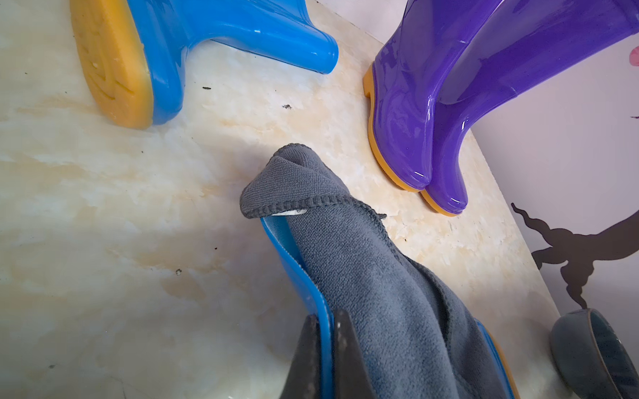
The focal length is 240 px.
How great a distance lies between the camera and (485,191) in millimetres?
531

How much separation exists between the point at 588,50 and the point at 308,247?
380mm

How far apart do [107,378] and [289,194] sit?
134 millimetres

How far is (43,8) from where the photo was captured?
7.37 inches

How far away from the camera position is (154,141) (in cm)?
19.2

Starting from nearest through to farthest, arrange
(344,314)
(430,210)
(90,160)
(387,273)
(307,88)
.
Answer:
1. (344,314)
2. (387,273)
3. (90,160)
4. (307,88)
5. (430,210)

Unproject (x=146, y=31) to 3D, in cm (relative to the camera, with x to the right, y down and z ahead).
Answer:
(-10.4, -9.5, 14.3)

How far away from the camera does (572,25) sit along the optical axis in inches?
10.23

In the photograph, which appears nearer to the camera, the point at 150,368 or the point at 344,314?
the point at 344,314

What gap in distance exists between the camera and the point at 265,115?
26.6 cm

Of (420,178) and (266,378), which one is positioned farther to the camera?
(420,178)

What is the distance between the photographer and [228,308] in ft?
0.57

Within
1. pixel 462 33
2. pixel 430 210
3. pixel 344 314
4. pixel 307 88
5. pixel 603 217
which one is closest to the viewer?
pixel 344 314

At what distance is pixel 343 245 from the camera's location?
0.434 ft

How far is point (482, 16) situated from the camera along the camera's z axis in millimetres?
252

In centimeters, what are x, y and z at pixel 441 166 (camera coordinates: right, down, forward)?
(17.9, -4.5, 35.0)

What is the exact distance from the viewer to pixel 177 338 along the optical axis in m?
0.15

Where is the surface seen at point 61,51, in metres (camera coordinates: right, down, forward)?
(-0.196, -0.105, 0.181)

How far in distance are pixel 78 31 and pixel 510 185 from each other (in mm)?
822

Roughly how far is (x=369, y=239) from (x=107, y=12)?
185mm

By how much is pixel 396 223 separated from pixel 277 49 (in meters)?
0.26

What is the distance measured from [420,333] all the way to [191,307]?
0.14 meters

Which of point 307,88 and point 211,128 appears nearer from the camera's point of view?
point 211,128
